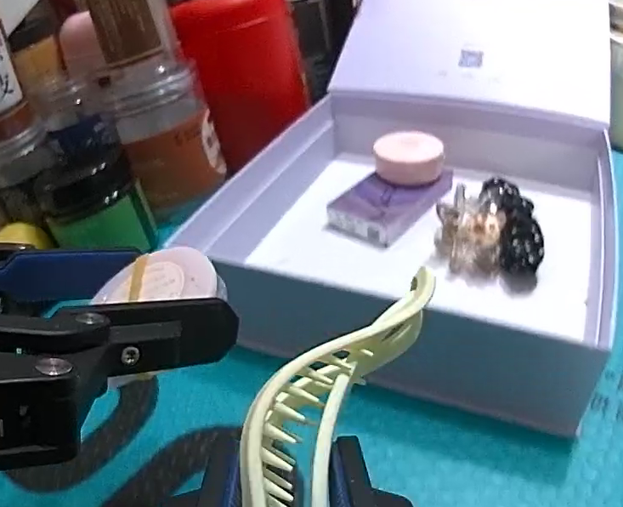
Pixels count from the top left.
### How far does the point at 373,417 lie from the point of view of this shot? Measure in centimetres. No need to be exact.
It's roughly 23cm from the lens.

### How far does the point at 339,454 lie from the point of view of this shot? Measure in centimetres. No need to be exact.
It's roughly 10cm from the lens.

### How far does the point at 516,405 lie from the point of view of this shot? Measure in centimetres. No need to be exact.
It's roughly 21cm from the lens.

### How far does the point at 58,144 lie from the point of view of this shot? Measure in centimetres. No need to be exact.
It's roughly 37cm from the lens.

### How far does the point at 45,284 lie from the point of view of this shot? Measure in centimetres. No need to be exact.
It's roughly 17cm from the lens.

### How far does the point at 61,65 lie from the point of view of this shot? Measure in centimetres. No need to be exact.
It's roughly 40cm from the lens.

